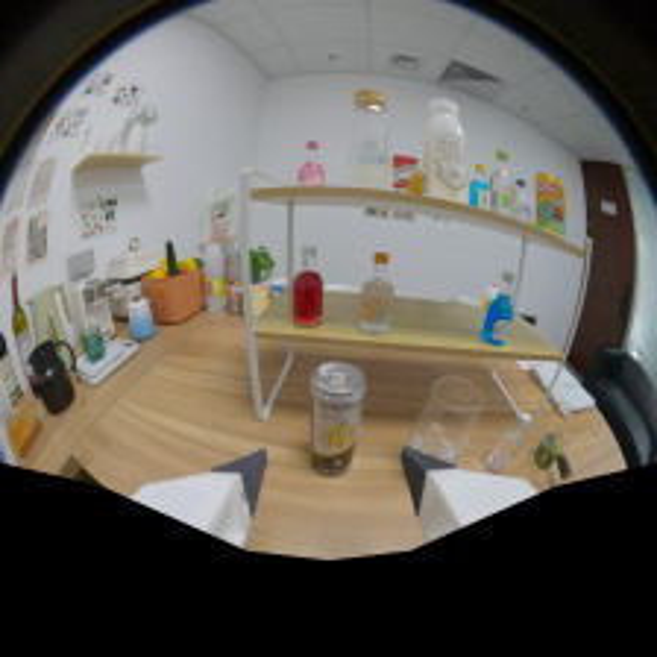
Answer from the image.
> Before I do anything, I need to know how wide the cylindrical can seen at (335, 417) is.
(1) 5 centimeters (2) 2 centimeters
1
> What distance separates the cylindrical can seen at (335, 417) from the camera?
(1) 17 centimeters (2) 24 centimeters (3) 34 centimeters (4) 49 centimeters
2
